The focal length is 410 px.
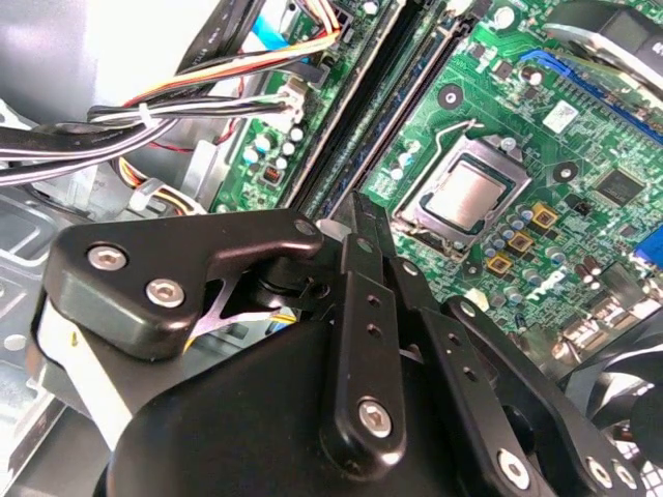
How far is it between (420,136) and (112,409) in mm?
185

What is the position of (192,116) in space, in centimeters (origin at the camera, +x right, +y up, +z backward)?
(-5.4, 5.1, -16.1)

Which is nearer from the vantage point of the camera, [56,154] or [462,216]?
[56,154]

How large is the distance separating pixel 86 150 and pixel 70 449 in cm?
15.8

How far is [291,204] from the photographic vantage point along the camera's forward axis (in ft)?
0.77

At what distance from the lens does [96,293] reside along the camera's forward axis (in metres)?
0.07

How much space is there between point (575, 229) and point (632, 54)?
0.428 feet

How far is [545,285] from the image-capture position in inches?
10.03

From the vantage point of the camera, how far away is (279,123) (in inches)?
7.24

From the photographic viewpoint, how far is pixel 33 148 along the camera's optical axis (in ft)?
0.47

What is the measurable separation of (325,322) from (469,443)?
37 mm

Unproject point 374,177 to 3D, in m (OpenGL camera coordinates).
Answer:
(0.024, 0.037, -0.224)

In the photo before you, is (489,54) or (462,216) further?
(462,216)

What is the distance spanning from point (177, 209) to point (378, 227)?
0.12 meters

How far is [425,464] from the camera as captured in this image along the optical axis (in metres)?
0.07

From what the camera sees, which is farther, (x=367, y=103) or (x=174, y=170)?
(x=174, y=170)

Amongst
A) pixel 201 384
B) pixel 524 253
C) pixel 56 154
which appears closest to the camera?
pixel 201 384

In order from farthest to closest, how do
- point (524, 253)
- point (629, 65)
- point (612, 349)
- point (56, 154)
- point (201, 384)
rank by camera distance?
1. point (524, 253)
2. point (612, 349)
3. point (56, 154)
4. point (629, 65)
5. point (201, 384)

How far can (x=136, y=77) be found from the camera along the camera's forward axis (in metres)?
0.22

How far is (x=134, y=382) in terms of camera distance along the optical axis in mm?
69

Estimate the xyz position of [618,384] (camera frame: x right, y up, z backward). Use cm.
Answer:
(14.8, -7.2, -20.8)

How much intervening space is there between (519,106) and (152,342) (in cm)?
19.6

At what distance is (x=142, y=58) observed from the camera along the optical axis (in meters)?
0.22
